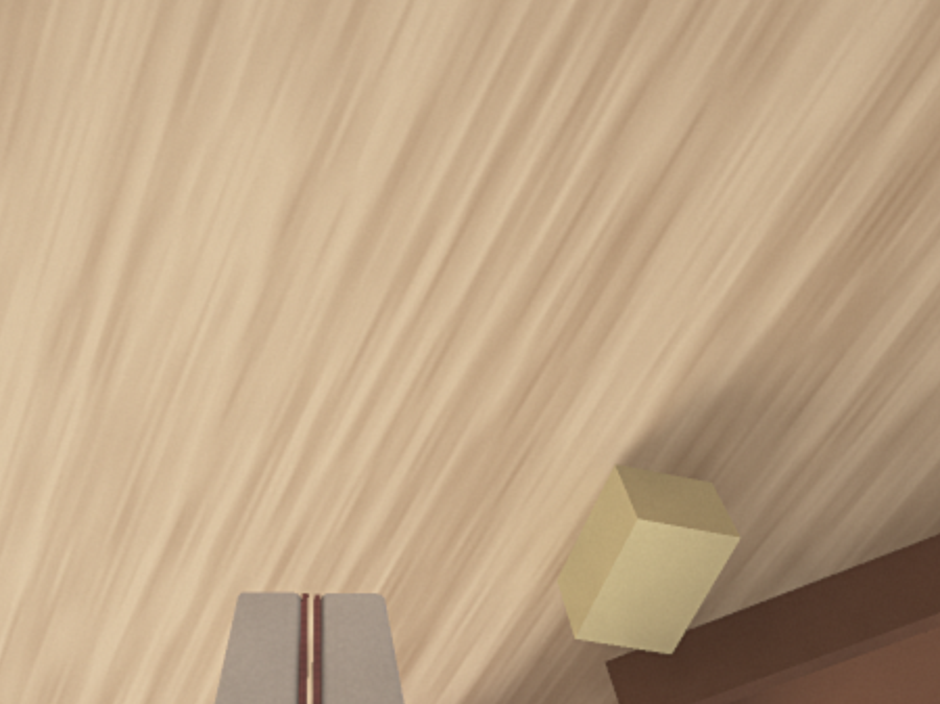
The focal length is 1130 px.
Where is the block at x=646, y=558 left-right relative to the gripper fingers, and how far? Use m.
0.076 m right
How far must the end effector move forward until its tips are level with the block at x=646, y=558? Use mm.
85 mm
